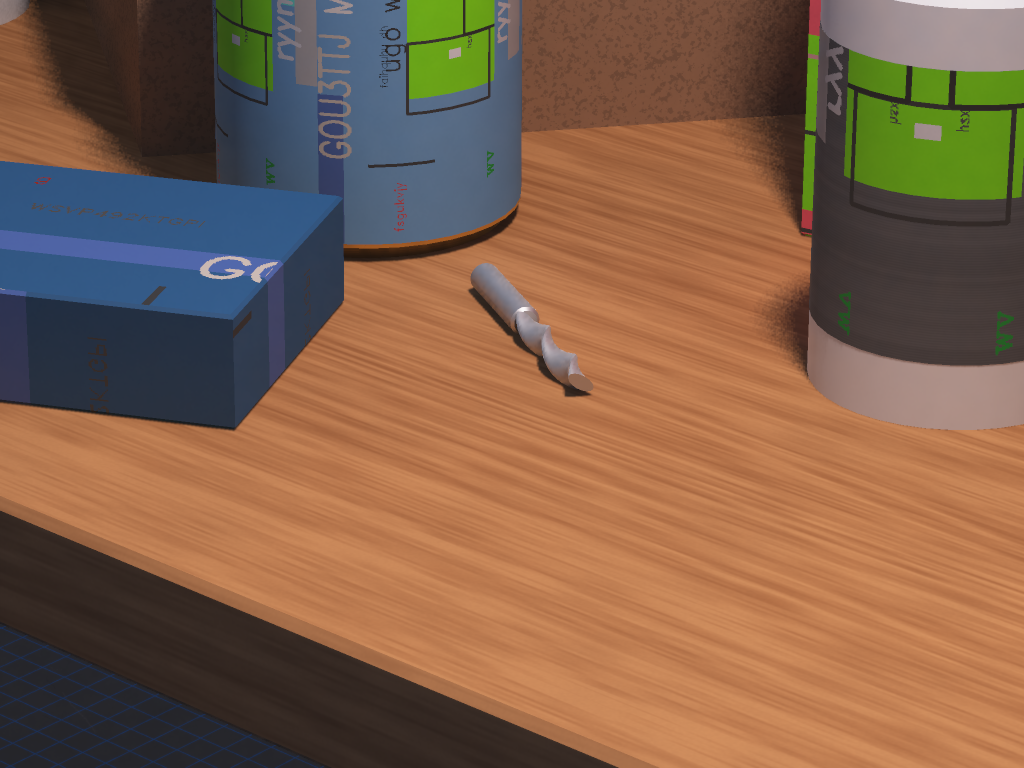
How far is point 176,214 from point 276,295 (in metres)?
0.041

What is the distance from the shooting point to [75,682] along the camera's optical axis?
83.76 inches

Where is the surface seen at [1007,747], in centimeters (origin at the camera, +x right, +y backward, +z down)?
(9.0, -71.8, 6.6)

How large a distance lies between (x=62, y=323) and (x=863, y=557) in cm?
18.2

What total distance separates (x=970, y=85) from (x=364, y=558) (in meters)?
0.160

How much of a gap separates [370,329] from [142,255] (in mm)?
60

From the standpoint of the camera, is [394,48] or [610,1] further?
[610,1]

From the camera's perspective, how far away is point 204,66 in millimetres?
997

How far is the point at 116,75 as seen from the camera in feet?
3.446

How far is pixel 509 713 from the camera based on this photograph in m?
0.731

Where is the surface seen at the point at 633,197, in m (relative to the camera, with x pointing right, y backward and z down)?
(0.030, -0.979, -0.046)

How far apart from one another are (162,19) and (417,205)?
10.0 cm

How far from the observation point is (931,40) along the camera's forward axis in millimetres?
817

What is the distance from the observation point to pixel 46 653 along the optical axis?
215.9 cm

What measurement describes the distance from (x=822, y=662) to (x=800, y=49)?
314 millimetres

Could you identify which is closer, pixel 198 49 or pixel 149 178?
pixel 149 178

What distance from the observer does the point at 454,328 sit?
2.953ft

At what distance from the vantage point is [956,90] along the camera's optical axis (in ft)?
2.688

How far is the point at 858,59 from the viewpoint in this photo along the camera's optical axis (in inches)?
32.62

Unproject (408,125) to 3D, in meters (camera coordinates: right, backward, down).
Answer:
(-0.024, -0.924, -0.060)

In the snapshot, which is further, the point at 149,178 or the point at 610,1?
the point at 610,1
